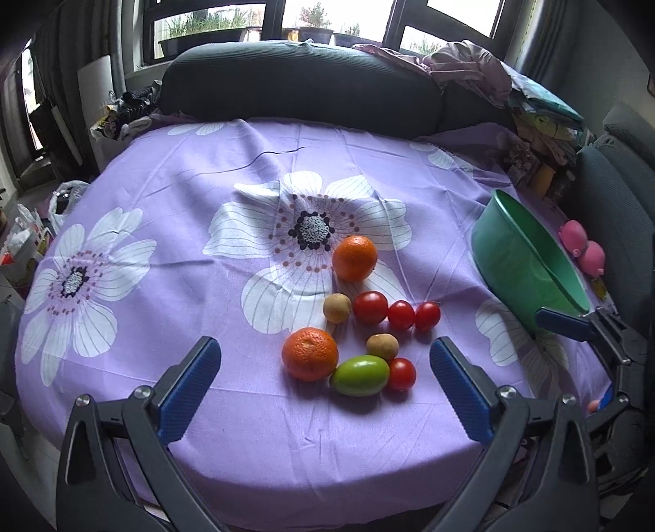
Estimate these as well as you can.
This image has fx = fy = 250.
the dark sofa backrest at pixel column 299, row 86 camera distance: 47.9 cm
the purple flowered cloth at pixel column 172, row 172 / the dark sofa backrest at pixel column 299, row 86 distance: 36.6 cm
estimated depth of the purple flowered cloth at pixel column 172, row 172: 32.0 cm
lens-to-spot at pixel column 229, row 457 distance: 11.4 cm
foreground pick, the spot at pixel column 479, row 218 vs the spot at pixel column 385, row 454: the spot at pixel column 385, row 454
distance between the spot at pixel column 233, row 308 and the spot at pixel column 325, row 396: 10.0 cm
